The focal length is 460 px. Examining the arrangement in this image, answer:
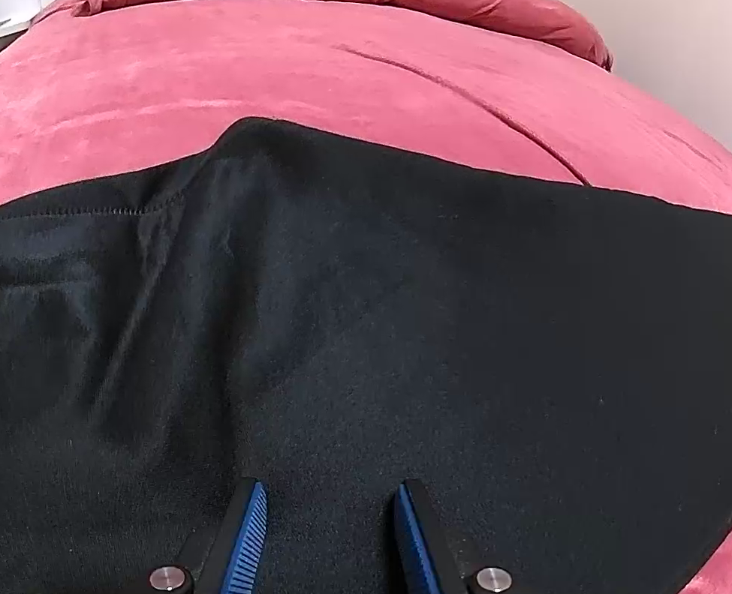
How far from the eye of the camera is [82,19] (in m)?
0.692

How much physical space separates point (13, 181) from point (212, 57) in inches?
10.15

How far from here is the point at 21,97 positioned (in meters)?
0.329

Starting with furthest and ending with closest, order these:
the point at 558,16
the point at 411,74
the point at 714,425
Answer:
1. the point at 558,16
2. the point at 411,74
3. the point at 714,425

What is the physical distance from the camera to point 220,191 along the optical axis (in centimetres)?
17.5

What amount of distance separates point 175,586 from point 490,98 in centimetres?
48.1

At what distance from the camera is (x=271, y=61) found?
406mm

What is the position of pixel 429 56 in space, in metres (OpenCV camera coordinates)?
(0.087, -0.319, 0.545)

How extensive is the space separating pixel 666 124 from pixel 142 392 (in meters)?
0.992

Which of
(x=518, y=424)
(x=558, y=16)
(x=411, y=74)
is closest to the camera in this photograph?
(x=518, y=424)

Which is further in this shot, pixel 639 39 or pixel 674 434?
pixel 639 39

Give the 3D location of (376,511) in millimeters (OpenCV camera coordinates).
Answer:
(3, 56, 111)

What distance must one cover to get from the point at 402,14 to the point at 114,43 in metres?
0.674

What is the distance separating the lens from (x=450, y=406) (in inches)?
5.51

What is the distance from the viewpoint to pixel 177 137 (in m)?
0.258

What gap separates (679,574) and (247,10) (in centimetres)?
89.7

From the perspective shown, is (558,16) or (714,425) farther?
(558,16)

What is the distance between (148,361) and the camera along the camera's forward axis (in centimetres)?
12.9

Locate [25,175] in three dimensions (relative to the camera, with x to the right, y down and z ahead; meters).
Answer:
(-0.203, -0.084, 0.219)

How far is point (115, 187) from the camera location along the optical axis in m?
0.167

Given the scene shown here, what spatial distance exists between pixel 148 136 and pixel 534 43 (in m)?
1.262

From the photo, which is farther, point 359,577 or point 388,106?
point 388,106

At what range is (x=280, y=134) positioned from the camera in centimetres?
19.6
